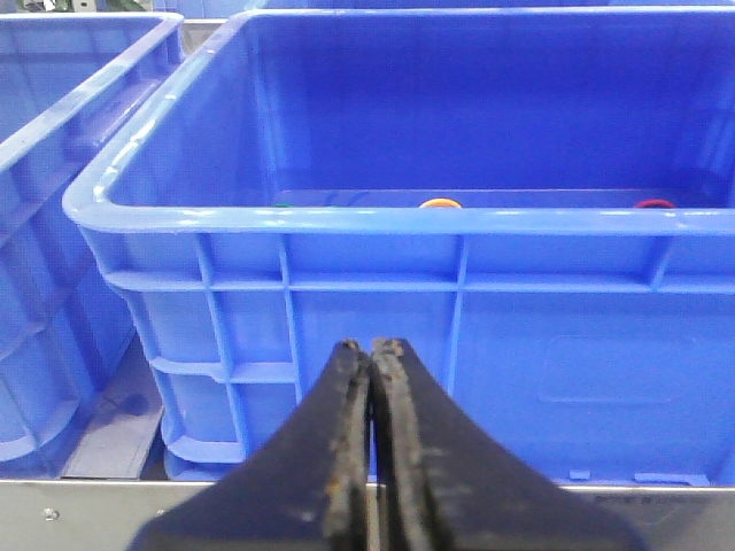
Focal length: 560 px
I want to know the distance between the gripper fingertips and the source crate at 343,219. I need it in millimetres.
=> 89 millimetres
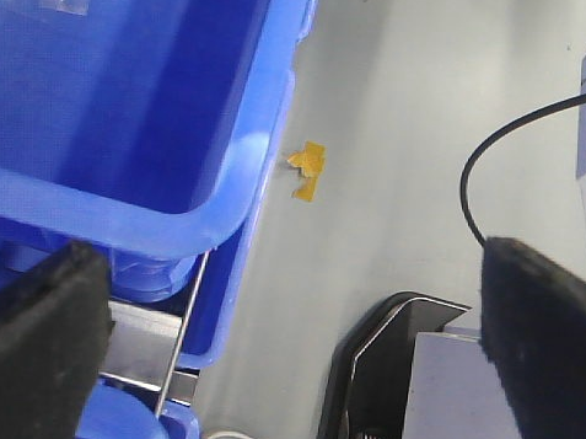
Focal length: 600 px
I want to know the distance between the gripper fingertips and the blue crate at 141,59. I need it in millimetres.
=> 317 millimetres
